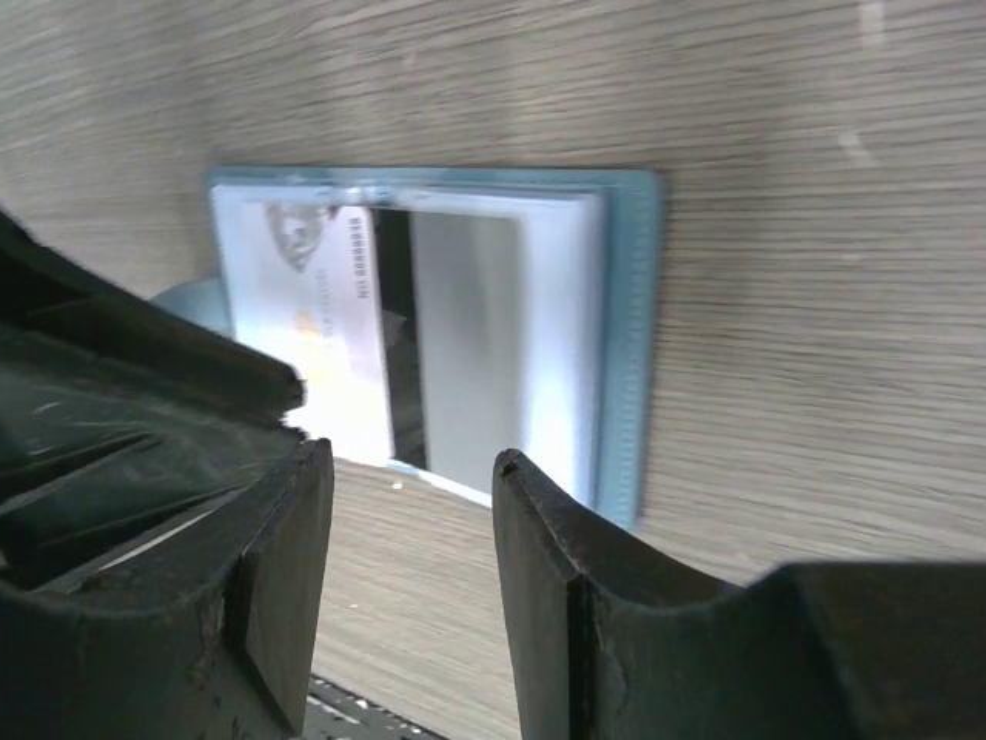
Looking at this frame, how far are the fingertips from the slate-blue soft card holder at x=361, y=185? Give it in cm. 9.0 centimetres.
Right or left: which way to slide the gripper toward the white credit card at x=307, y=304? Left.
How far does the hand have to reach forward to get level with the white credit card at x=307, y=304? Give it in cm. 8.0 centimetres.
